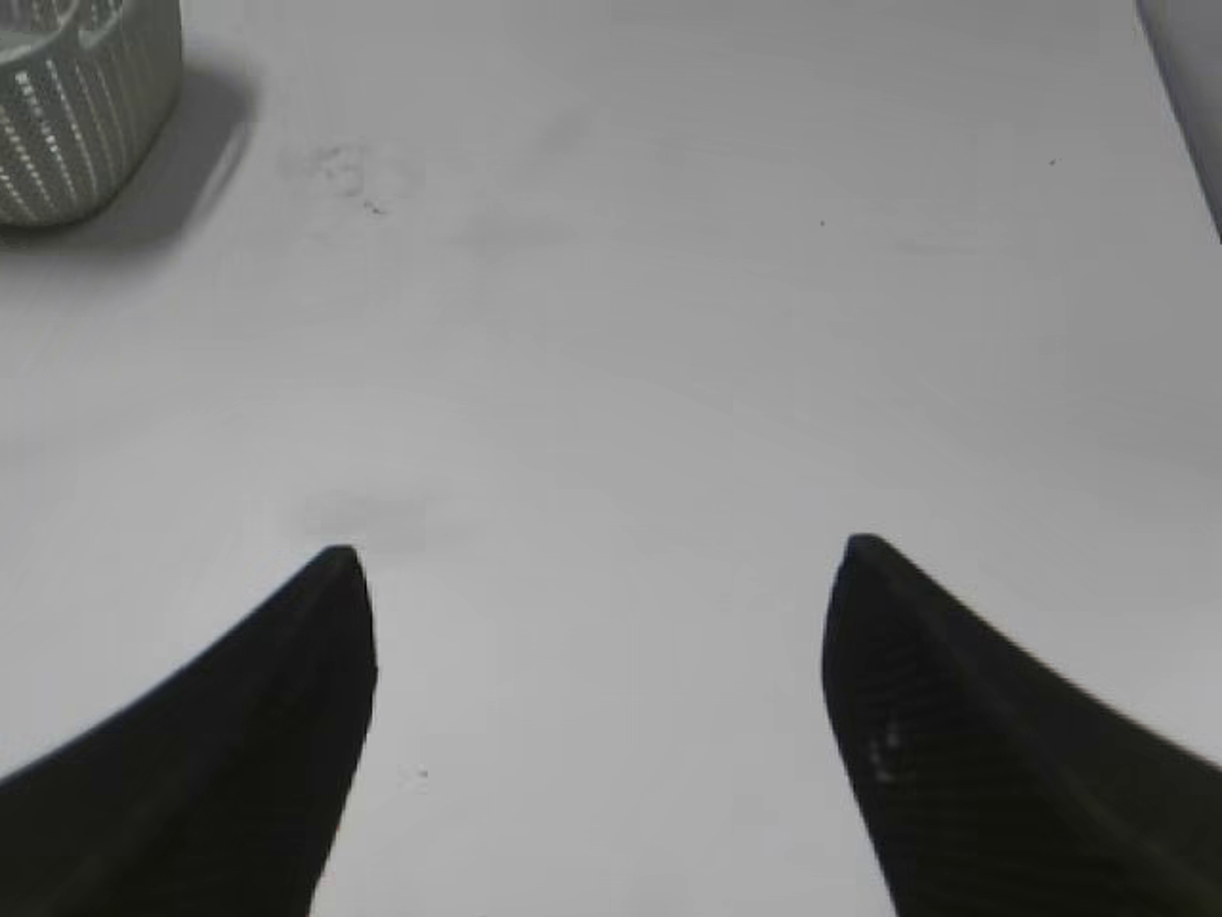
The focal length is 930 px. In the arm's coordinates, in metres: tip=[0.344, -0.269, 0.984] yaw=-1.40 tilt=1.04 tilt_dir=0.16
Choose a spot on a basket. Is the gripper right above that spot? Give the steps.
Basket: at (77, 98)
Where the gripper would land: (585, 878)
Gap right in the image ~ -0.193 m
Gap up in the image ~ 0.261 m
Image right, in the arm's axes = (cos(yaw), sin(yaw)) = (cos(-1.40), sin(-1.40)) = (0.170, -0.985)
Image up, in the arm's axes = (-sin(yaw), cos(yaw)) = (0.985, 0.170)
Move = gap right * image right + gap up * image up = -0.193 * (0.170, -0.985) + 0.261 * (0.985, 0.170) = (0.224, 0.234) m
Target = tip + move = (0.344, -0.269) + (0.224, 0.234) = (0.568, -0.035) m
Distance to move = sqrt(0.224**2 + 0.234**2) = 0.324 m
Lined up (within 0.02 m)? 0.324 >= 0.02, so no
